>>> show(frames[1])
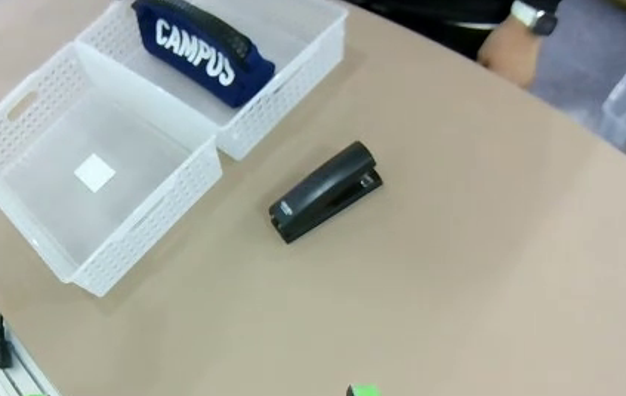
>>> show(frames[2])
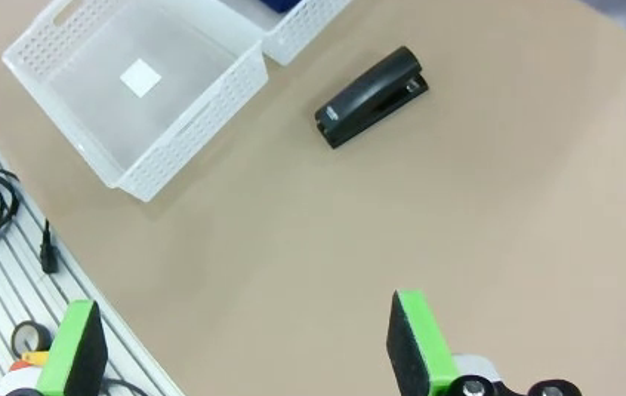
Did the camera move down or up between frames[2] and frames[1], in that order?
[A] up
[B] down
A

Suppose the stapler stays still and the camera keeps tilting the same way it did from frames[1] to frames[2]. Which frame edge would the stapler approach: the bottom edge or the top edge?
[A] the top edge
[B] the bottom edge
A

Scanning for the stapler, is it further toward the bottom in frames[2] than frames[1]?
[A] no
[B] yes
A

